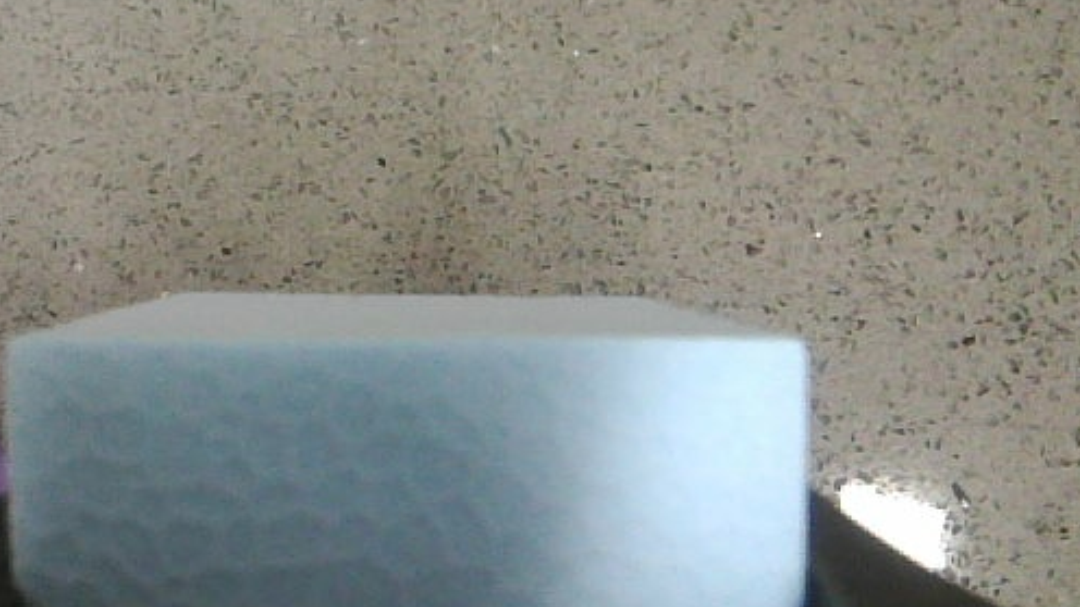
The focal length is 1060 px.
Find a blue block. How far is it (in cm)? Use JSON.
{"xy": [362, 555], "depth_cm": 8.0}
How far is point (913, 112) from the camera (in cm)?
26.0
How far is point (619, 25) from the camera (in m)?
0.277
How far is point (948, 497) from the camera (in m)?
0.236
